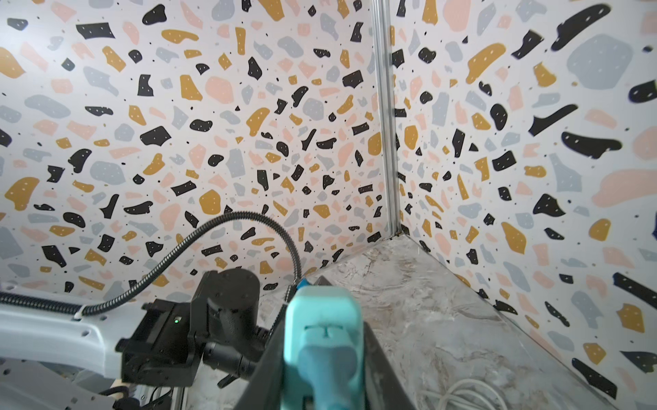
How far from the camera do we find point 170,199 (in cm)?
57.8

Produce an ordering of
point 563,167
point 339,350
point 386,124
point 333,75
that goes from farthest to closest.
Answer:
point 386,124
point 333,75
point 563,167
point 339,350

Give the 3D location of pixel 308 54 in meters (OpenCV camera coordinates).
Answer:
(-0.036, -0.340, 0.562)

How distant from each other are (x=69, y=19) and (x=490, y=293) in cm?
101.0

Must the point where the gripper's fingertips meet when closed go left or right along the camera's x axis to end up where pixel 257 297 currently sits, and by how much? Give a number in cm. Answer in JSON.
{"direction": "left", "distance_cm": 7.5}

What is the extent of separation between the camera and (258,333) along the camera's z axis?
0.288m

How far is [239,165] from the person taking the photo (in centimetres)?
60.6

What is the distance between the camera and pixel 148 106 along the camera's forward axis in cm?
50.0

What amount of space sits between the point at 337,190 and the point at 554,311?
53.7 cm

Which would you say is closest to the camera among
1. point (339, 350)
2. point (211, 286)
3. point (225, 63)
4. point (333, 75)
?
point (339, 350)

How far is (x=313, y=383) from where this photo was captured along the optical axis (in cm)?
6.4

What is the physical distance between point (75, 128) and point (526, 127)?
842mm

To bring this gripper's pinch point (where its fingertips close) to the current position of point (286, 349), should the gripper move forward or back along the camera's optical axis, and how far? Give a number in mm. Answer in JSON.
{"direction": "back", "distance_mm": 23}

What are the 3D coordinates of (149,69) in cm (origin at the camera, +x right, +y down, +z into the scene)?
(-36.4, -26.1, 48.0)

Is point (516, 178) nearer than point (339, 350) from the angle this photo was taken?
No

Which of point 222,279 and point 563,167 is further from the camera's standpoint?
point 563,167

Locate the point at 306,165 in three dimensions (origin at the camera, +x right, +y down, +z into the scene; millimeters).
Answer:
(-50, -103, 664)

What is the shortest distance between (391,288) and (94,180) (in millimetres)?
756

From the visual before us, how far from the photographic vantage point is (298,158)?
2.131 feet

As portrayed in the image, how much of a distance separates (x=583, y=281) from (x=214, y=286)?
0.550m

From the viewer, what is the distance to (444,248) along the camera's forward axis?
0.651m

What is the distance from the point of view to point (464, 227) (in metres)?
0.561

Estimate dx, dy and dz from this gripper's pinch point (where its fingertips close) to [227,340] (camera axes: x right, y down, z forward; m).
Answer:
(-0.108, 0.092, 0.162)

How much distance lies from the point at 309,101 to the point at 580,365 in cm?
74.4

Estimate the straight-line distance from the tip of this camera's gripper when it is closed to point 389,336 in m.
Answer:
0.513

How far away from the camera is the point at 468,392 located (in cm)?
40.8

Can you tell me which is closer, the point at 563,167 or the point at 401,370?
the point at 563,167
